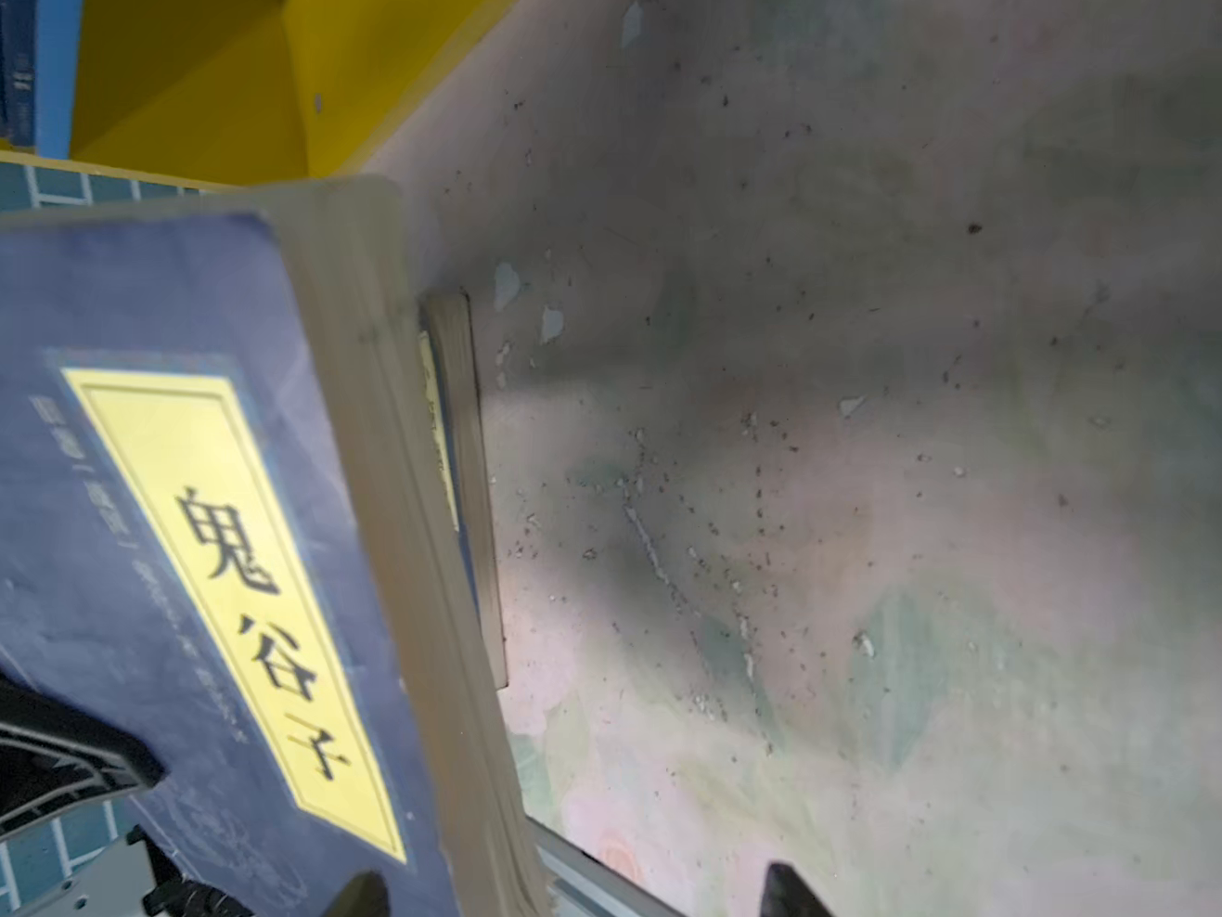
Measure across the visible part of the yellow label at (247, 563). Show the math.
Real size ≈ 8.5 cm
Opposite edges: (144, 372), (405, 855)
Size in pixels = √((405 - 144)² + (855 - 372)²) = 549 px
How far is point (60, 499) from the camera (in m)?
0.098
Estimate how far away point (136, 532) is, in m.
0.095
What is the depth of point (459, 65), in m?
0.271
